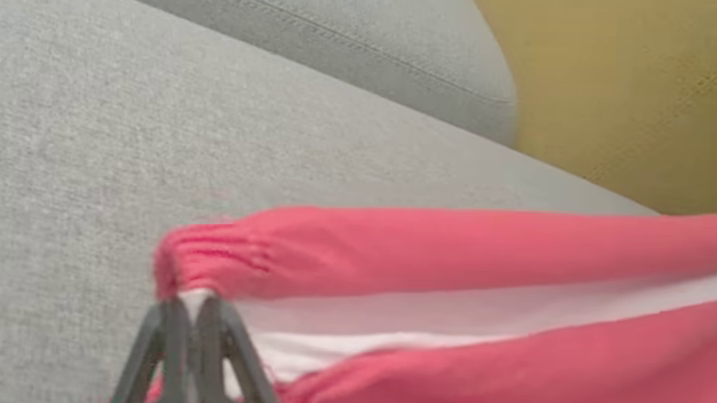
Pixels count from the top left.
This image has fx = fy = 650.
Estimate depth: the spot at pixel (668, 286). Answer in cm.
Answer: Around 24.0 centimetres.
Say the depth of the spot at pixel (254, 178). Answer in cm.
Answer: Depth: 24.5 centimetres.
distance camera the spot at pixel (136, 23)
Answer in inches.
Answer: Approximately 11.4 inches.
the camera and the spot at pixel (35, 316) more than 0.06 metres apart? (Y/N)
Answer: Y
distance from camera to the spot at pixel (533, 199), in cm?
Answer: Looks like 39.0 centimetres.
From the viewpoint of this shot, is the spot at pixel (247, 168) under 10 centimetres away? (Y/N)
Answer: N
